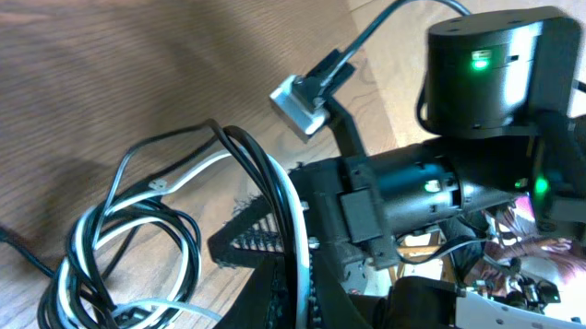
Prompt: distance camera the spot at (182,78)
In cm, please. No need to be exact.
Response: roughly 29 centimeters

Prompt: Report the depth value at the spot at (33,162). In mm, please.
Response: roughly 190 millimeters

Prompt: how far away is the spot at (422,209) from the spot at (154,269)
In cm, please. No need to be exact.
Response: roughly 21 centimeters

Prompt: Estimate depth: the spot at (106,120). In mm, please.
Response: roughly 229 millimeters

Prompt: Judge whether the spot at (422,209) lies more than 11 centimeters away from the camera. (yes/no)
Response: yes

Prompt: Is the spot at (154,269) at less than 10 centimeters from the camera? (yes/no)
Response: no

